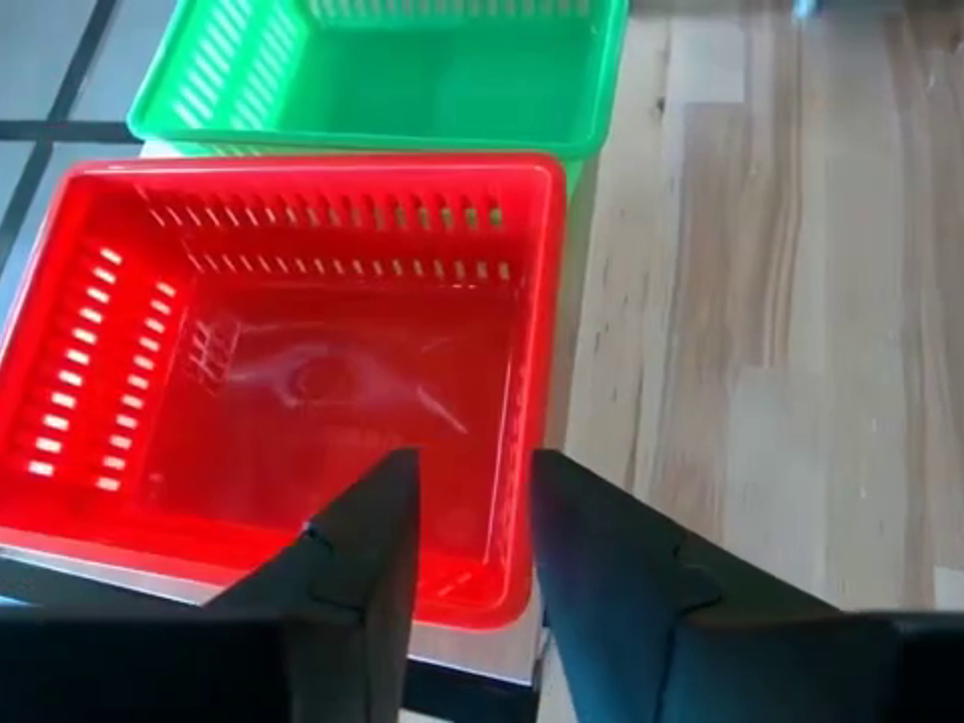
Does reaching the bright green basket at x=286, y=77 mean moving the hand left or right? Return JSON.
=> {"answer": "left"}
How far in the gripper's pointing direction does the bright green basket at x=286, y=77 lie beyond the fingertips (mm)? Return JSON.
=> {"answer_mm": 409}
